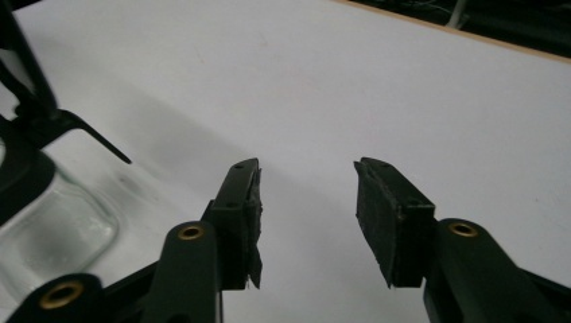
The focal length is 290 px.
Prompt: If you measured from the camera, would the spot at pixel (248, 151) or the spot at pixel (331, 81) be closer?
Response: spot at pixel (248, 151)

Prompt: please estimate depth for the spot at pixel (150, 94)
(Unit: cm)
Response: 28.8

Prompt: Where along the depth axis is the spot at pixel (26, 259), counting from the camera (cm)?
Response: 19.5

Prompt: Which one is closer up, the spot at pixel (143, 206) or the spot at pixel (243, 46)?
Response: spot at pixel (143, 206)

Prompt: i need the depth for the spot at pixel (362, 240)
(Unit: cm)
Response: 18.7

